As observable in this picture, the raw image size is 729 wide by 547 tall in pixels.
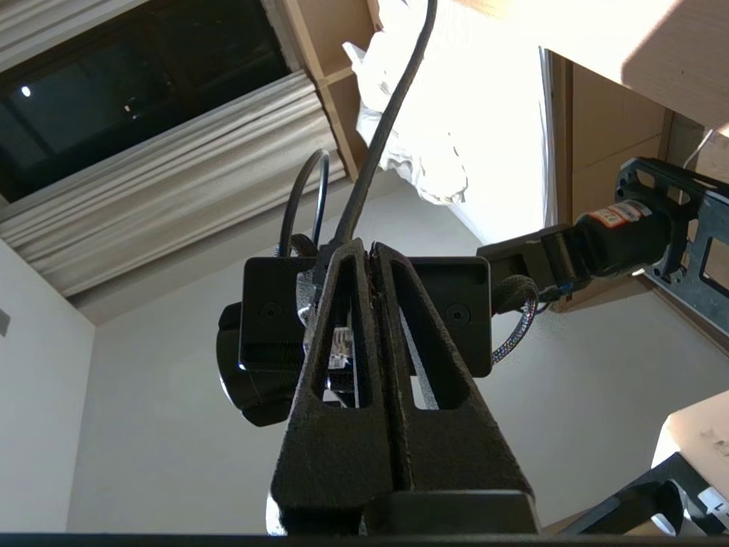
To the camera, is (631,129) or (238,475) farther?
(238,475)

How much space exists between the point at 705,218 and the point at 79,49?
256.9 centimetres

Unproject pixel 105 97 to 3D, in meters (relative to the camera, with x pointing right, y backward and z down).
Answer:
(-1.289, -2.348, -0.873)

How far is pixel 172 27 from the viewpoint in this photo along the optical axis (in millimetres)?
2265

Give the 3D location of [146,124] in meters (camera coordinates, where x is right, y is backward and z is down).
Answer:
(-1.137, -2.480, -0.772)

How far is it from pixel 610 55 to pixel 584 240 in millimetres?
200

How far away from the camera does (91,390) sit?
97.23 inches

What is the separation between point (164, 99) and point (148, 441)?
5.477 feet

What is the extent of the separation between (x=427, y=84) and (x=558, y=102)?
2.562ft

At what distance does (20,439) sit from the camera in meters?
1.92

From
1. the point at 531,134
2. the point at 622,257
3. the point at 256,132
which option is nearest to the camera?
the point at 622,257

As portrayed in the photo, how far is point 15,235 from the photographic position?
234.6 cm

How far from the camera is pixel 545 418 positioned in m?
1.79

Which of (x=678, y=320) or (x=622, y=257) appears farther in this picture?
(x=678, y=320)

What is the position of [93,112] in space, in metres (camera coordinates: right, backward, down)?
(-1.359, -2.367, -0.809)

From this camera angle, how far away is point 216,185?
8.168 feet

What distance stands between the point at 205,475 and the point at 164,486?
18.9 centimetres

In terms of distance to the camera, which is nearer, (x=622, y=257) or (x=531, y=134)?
(x=622, y=257)

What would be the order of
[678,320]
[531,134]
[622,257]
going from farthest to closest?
[678,320] > [531,134] > [622,257]

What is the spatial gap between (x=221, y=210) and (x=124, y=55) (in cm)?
86.4

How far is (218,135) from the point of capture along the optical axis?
231.8 centimetres

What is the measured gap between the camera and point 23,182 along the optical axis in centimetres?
245.8

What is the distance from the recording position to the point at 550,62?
1268 mm
